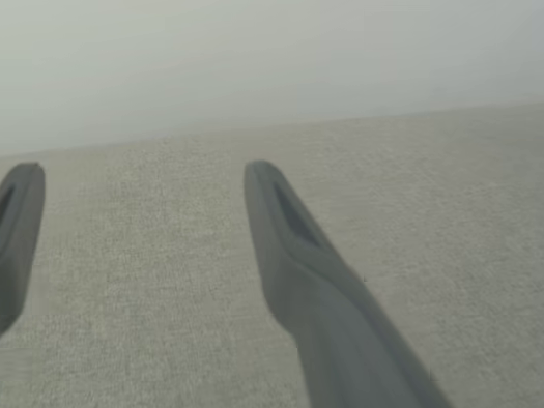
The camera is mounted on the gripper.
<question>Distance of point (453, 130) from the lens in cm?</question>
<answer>45.7 centimetres</answer>
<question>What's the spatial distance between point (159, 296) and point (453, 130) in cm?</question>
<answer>30.1 centimetres</answer>
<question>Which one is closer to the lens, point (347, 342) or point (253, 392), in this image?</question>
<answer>Point (347, 342)</answer>
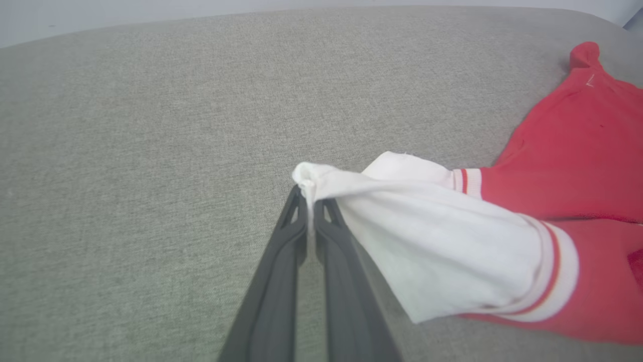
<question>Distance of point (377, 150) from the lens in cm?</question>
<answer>18.8 centimetres</answer>
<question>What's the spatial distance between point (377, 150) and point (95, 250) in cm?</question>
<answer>19.4 centimetres</answer>
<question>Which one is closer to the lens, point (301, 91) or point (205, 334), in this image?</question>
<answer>Point (205, 334)</answer>
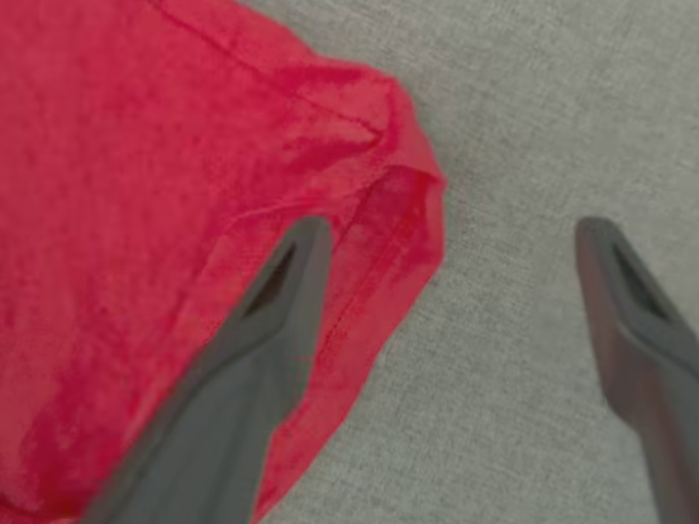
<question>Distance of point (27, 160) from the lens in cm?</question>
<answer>18.6 centimetres</answer>
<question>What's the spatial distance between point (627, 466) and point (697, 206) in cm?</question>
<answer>9.1 centimetres</answer>
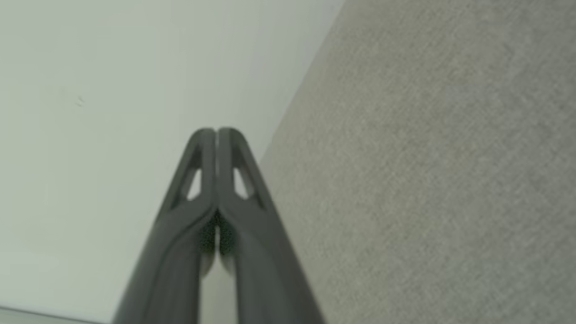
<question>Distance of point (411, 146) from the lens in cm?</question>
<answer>25.9 centimetres</answer>
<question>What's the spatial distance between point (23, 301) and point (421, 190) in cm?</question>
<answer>102.9 centimetres</answer>
